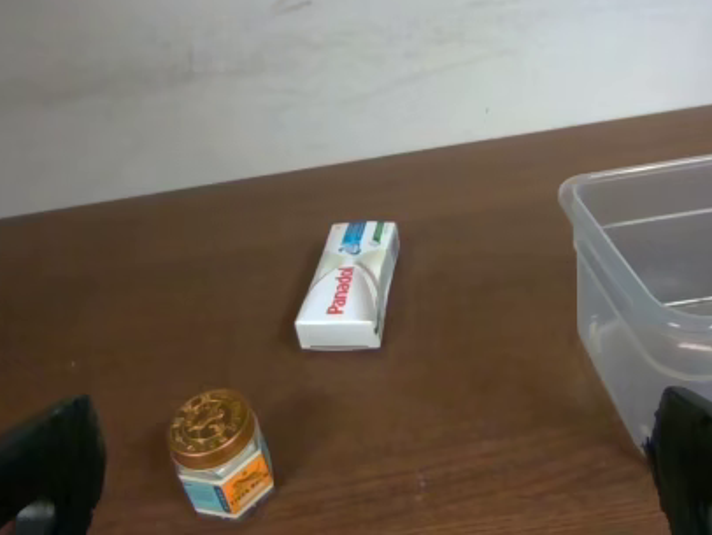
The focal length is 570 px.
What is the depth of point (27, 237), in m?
0.572
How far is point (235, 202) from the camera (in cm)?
57.5
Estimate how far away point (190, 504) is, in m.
0.281
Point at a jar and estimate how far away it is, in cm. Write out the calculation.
Position in the image: (218, 449)
Opposite edges: (178, 470), (264, 440)
Size in pixels = sqrt((264 - 178)**2 + (470 - 440)**2) = 91 px
Physical size ~ 3.9 cm
Distance = focal length * physical size / size in pixels = 570 * 3.9 / 91 = 24.4 cm
